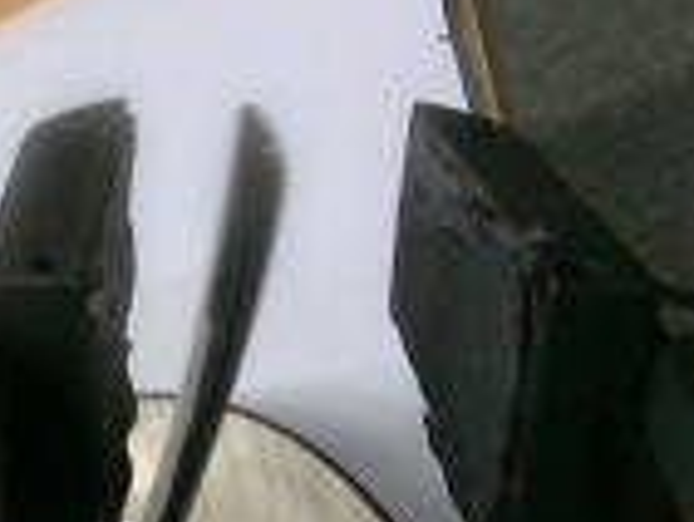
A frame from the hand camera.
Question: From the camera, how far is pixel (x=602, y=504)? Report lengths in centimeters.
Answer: It's 8.2 centimeters away.

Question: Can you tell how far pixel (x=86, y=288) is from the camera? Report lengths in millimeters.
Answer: About 73 millimeters.

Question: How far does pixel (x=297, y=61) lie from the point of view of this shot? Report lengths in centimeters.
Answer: Around 30.4 centimeters.

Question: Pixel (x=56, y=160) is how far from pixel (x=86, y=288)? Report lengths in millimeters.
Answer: The distance is about 20 millimeters.

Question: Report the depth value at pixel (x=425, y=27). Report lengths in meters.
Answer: 0.284 meters.

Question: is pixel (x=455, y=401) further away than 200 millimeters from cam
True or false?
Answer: False

